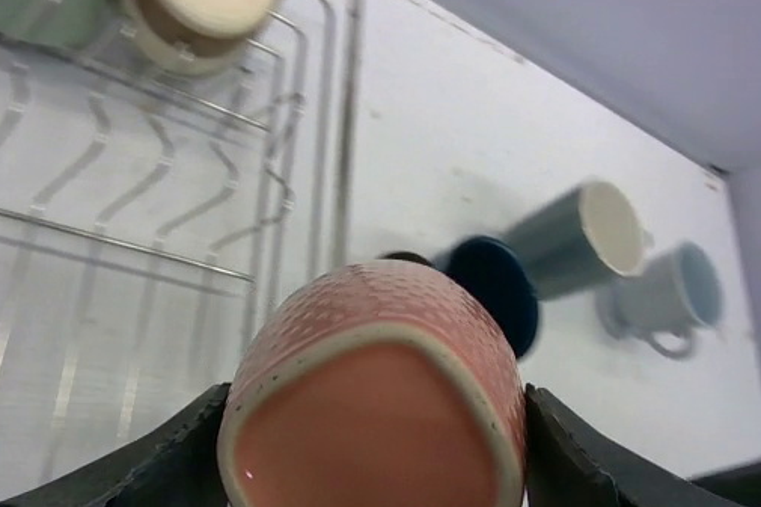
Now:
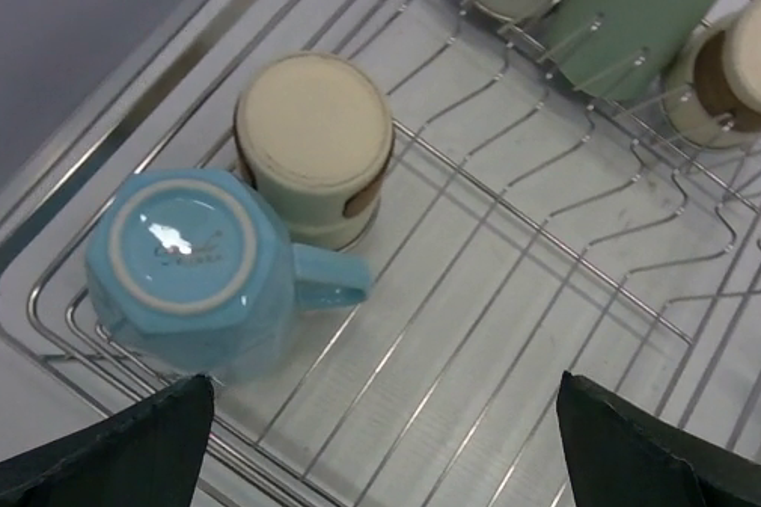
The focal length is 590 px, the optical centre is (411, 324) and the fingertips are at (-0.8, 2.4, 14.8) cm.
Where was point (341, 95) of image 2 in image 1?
out of view
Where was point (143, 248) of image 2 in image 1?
out of view
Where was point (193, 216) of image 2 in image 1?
out of view
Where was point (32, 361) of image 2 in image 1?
out of view
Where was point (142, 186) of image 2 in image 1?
out of view
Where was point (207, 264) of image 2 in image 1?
out of view
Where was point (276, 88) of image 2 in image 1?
out of view
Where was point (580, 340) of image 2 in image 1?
[141, 317]
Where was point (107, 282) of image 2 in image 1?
out of view
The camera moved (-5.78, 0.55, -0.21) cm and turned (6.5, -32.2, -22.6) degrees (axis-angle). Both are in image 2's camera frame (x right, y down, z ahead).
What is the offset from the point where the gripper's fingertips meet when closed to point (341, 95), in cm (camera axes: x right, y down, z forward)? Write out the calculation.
In image 1: out of view, so can't triangulate
Depth ≈ 24.2 cm
Right of the camera = (x - centre x) * depth / focal length = (341 - 411) * 24.2 / 590 = -2.9 cm
Down from the camera = (y - centre y) * depth / focal length = (95 - 324) * 24.2 / 590 = -9.4 cm
From the fingertips = (right, down, depth) - fingertips = (-2.9, -9.4, 24.2) - (-0.8, 2.4, 14.8) = (-2.1, -11.8, 9.4) cm
Would the fingertips close on that exact spot? no
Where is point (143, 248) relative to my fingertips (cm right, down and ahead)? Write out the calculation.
In image 1: out of view, so can't triangulate
Depth ≈ 19.2 cm
Right of the camera = (x - centre x) * depth / focal length = (143 - 411) * 19.2 / 590 = -8.7 cm
Down from the camera = (y - centre y) * depth / focal length = (248 - 324) * 19.2 / 590 = -2.5 cm
From the fingertips = (right, down, depth) - fingertips = (-8.7, -2.5, 19.2) - (-0.8, 2.4, 14.8) = (-7.9, -4.9, 4.4) cm
Would the fingertips close on that exact spot? no
